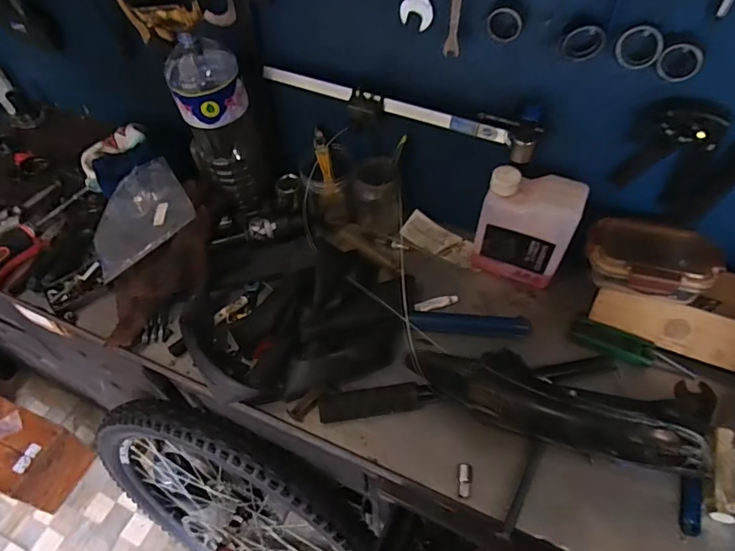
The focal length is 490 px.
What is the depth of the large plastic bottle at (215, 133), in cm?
76.9
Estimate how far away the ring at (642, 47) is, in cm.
50.0
